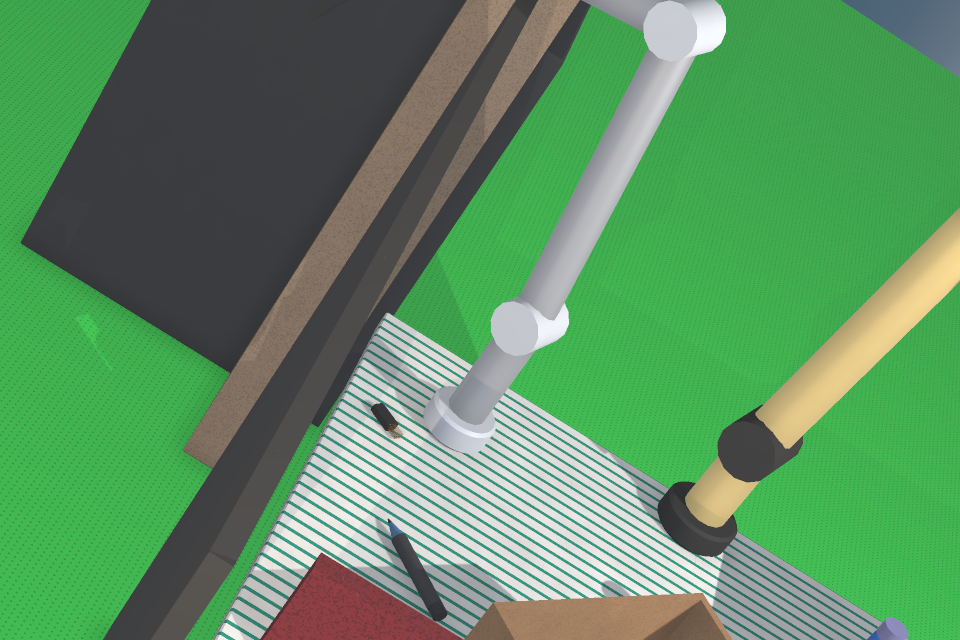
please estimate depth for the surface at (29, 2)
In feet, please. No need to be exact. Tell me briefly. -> 14 ft, roughly.
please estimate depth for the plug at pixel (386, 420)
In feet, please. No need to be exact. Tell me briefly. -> 8 ft, roughly.
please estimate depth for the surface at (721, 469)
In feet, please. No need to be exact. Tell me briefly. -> 9 ft, roughly.
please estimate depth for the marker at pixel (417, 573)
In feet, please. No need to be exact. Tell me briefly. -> 8 ft, roughly.
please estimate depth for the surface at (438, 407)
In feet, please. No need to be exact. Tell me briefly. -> 9 ft, roughly.
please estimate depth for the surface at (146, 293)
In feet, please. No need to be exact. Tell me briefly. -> 12 ft, roughly.
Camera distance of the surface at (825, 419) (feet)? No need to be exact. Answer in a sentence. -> It's 15 ft away.
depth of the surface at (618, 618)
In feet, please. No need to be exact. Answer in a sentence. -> The surface at (618, 618) sits about 8 ft away.
